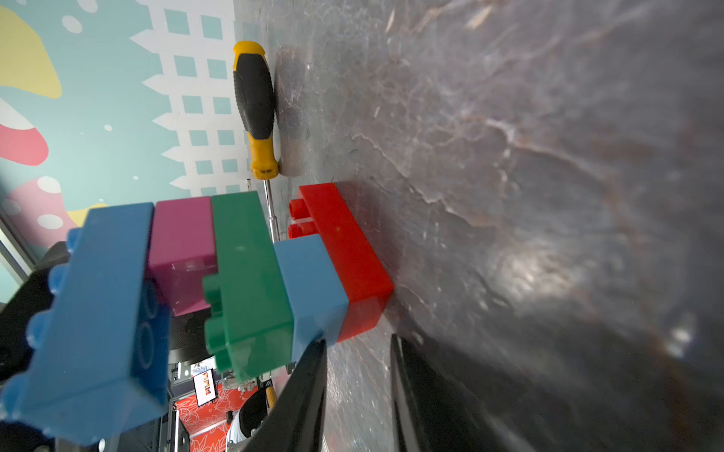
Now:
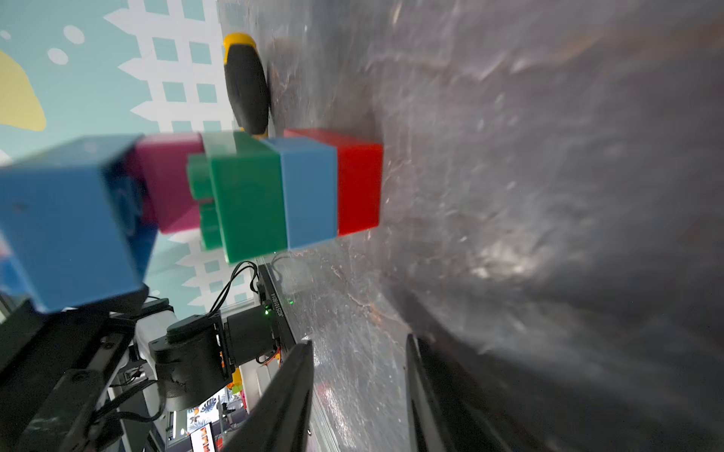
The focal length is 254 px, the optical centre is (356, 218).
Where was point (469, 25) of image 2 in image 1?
[423, 157]
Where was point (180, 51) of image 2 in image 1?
[192, 24]
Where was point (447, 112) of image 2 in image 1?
[405, 211]
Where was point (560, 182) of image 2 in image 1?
[467, 303]
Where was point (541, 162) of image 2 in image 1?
[458, 284]
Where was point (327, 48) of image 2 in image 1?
[324, 97]
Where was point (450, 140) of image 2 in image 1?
[406, 232]
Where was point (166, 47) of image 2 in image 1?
[178, 19]
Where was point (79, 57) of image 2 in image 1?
[93, 26]
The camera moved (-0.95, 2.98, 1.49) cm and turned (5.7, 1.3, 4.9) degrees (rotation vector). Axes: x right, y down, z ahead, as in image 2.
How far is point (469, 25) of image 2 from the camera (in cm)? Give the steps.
In image 1: (423, 157)
Lens distortion: small, but non-square pixels can throw off triangulation
Depth by eye: about 5.6 cm
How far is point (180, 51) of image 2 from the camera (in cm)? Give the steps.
In image 1: (192, 24)
Lens distortion: small, but non-square pixels can throw off triangulation
Depth by eye: about 43.2 cm
